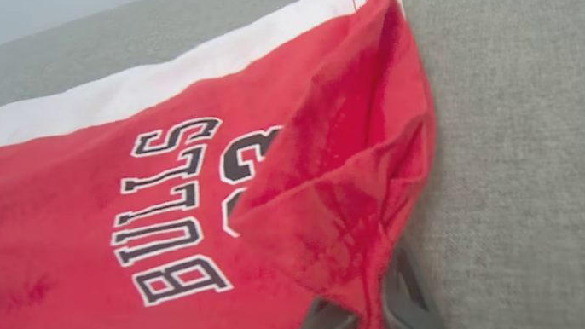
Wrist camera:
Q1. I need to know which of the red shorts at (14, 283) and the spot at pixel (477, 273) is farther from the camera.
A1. the red shorts at (14, 283)

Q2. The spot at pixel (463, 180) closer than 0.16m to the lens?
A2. yes

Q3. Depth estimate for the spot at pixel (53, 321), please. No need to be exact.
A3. about 0.15m

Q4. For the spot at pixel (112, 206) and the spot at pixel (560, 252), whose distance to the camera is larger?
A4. the spot at pixel (112, 206)

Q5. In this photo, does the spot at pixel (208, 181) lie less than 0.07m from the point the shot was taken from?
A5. no

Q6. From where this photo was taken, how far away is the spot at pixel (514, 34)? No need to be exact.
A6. about 0.15m

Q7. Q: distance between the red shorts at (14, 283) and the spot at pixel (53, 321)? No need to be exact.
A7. about 0.03m

